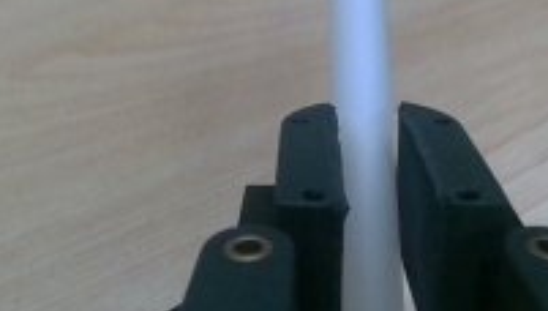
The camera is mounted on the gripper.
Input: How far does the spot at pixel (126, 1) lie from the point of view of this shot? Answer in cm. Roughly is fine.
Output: 22
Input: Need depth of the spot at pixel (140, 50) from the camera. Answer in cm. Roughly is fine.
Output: 21
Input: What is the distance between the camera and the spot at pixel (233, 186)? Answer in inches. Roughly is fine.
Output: 7
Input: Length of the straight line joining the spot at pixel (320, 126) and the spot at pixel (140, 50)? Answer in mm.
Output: 126
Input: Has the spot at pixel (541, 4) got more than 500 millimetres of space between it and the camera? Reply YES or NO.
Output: NO
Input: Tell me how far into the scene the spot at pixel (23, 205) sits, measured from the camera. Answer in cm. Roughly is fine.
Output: 18
